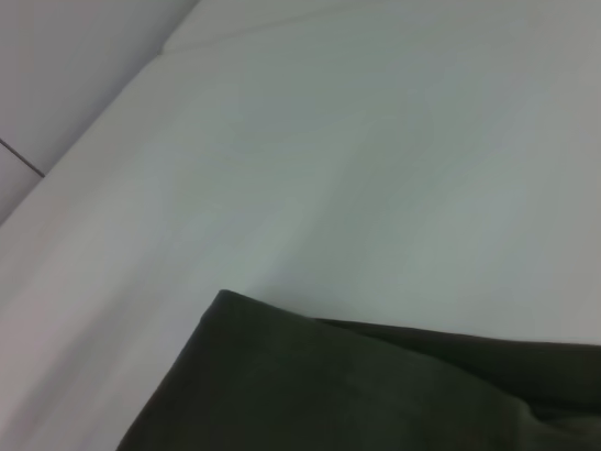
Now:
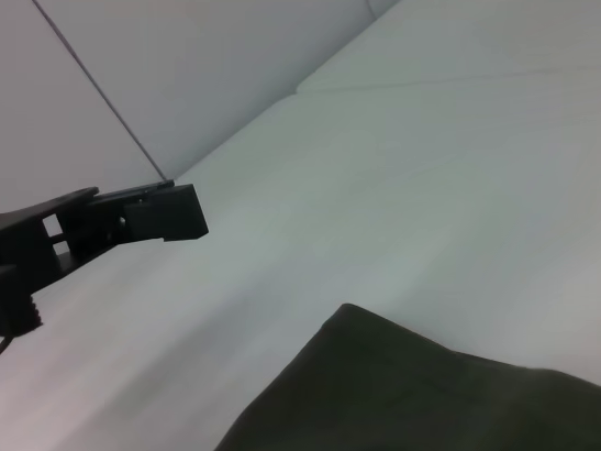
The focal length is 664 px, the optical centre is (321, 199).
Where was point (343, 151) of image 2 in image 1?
[214, 111]
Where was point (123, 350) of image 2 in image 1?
[10, 375]
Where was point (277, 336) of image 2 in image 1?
[163, 333]
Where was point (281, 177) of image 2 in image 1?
[155, 150]
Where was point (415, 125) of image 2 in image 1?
[283, 71]
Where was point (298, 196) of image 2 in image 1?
[173, 169]
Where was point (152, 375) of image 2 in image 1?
[40, 400]
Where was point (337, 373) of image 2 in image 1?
[216, 374]
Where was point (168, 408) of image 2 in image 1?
[59, 436]
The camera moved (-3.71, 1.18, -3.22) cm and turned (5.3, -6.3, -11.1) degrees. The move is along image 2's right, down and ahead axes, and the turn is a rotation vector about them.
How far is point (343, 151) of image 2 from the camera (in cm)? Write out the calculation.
Match in image 1: (214, 111)
Lens distortion: small
With the camera's turn undone = (214, 111) rotated by (-5.3, 6.3, 11.1) degrees = (301, 162)
Parallax in x = 301 - 343 = -42 px
Pixels from centre = 301 - 321 = -20 px
Depth = (focal length * move right - pixels from centre * move ahead) / parallax = (664 * (-3.71) - (-20) * (-3.22)) / (-42) = (-2463.44 - 64.4) / (-42) = -2527.84 / (-42) = 60.2 cm
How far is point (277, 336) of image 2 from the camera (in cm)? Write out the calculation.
Match in image 1: (163, 333)
Lens distortion: small
With the camera's turn undone = (163, 333) rotated by (-5.3, 6.3, 11.1) degrees = (207, 368)
Parallax in x = 207 - 277 = -70 px
Pixels from centre = 207 - 321 = -114 px
Depth = (focal length * move right - pixels from centre * move ahead) / parallax = (664 * (-3.71) - (-114) * (-3.22)) / (-70) = (-2463.44 - 367.08) / (-70) = -2830.52 / (-70) = 40.4 cm
